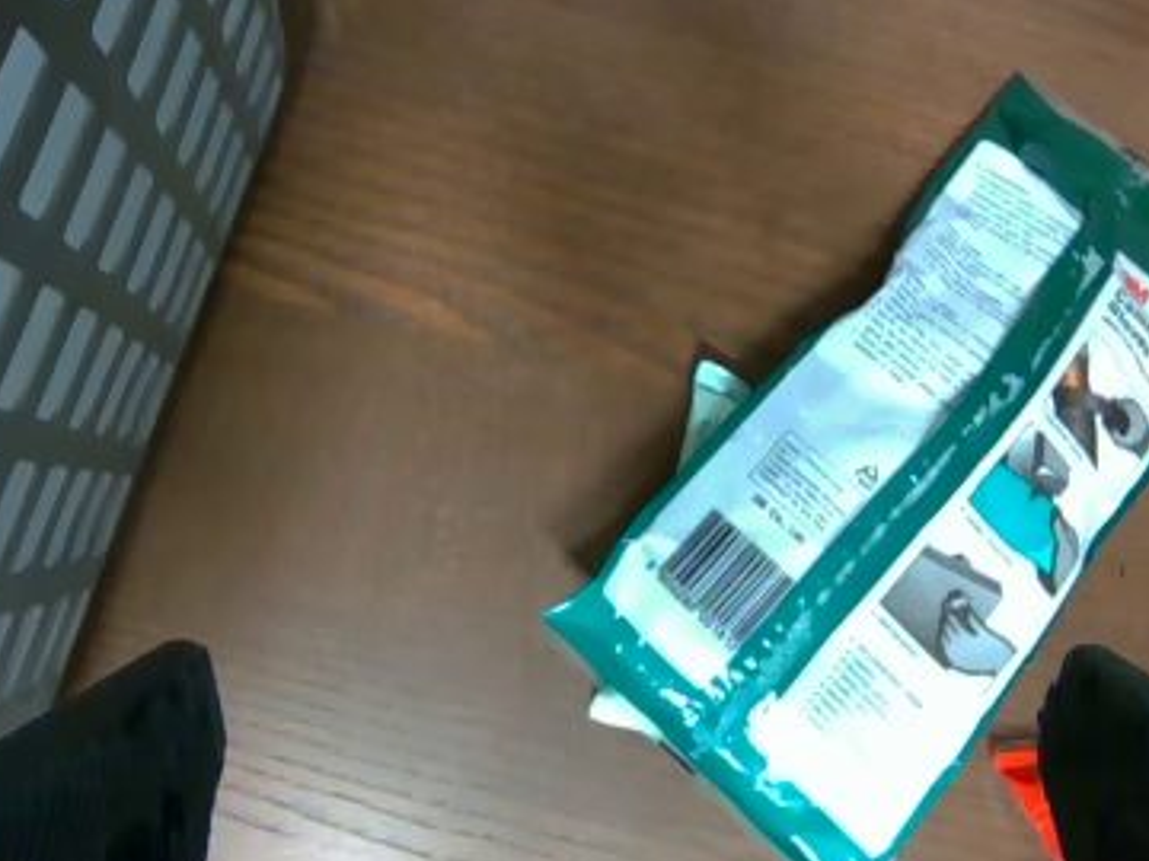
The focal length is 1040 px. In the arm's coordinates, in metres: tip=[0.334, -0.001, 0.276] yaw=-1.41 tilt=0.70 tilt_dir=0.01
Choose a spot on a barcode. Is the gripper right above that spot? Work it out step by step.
Barcode: pixel (726, 578)
Going straight down, the gripper lands at: (518, 609)
Gap right in the picture ≈ 0.065 m
Gap up in the picture ≈ 0.012 m
Picture right, in the arm's axes = (cos(yaw), sin(yaw)) = (cos(-1.41), sin(-1.41)) = (0.160, -0.987)
Picture up, in the arm's axes = (-sin(yaw), cos(yaw)) = (0.987, 0.160)
Move = gap right × picture right + gap up × picture up = 0.065 × (0.160, -0.987) + 0.012 × (0.987, 0.160) = (0.022, -0.062) m
Target = tip + move = (0.334, -0.001) + (0.022, -0.062) = (0.356, -0.063) m
Length of the move = √(0.022² + (-0.062)²) = 0.066 m
Lined up (within 0.02 m)? 0.066 ≥ 0.02, so no
